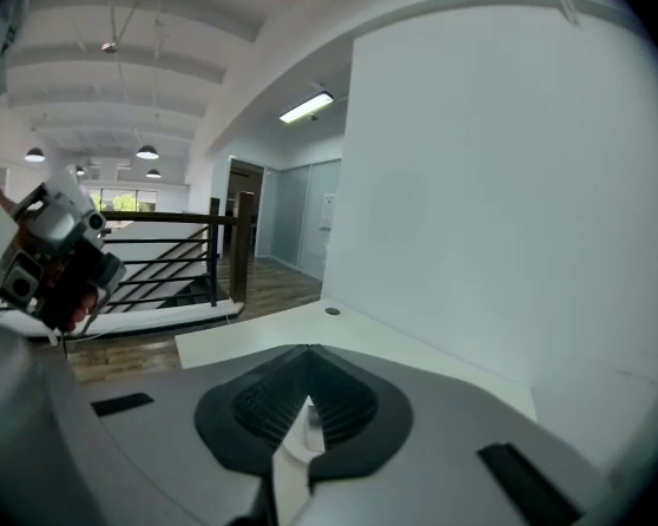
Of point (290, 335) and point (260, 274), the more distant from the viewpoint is point (260, 274).
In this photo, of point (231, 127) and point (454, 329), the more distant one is point (231, 127).
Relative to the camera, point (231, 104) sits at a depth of 5 feet.
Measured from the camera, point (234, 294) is 6 feet away.
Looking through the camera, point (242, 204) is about 5 feet away.
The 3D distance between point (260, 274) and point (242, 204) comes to 7 feet.
